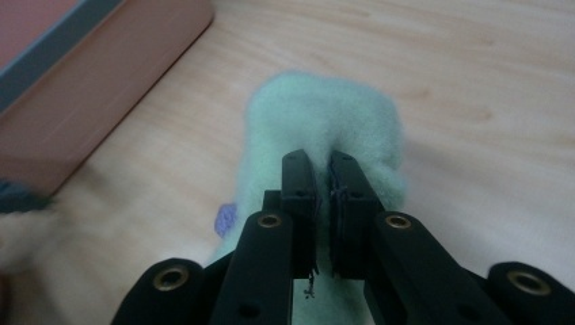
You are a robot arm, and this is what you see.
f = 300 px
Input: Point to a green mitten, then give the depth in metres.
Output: (326, 127), 0.100 meters
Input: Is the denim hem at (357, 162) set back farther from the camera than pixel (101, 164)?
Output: Not in frame.
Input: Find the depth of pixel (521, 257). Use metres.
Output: 0.158
